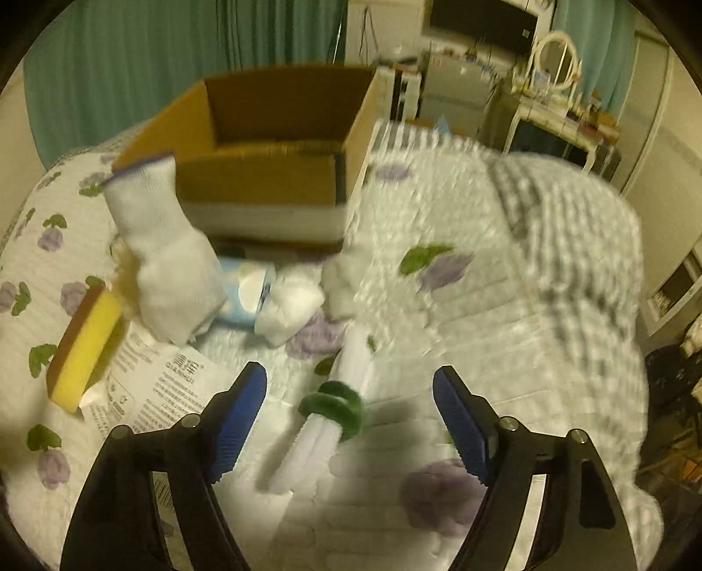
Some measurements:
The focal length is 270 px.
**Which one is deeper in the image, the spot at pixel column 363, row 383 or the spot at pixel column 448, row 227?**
spot at pixel column 448, row 227

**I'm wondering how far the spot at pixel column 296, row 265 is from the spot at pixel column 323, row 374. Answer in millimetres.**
101

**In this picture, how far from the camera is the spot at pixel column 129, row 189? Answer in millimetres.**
111

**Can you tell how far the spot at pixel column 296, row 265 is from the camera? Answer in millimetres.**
233

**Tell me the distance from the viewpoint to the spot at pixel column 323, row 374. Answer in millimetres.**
175

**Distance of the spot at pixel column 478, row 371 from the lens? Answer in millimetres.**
131

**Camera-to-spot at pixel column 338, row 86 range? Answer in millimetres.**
238

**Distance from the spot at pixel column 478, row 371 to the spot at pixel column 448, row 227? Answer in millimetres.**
138

